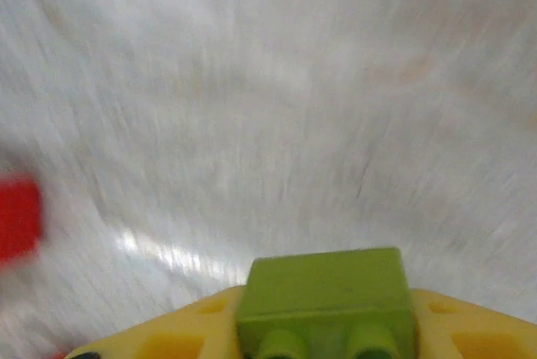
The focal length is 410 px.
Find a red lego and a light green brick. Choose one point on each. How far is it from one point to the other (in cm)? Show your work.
Red lego: pixel (15, 222), depth ≈ 15.3 cm
Light green brick: pixel (325, 320), depth ≈ 7.2 cm
Offset across the image ≈ 11.7 cm
Depth offset = 15.3 − 7.2 = 8.1 cm
Distance = √(offset across the image² + depth offset²) = √(11.7² + 8.1²) = 14.2 cm
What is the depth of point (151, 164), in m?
0.164
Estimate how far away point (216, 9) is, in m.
0.157
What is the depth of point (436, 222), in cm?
15.3
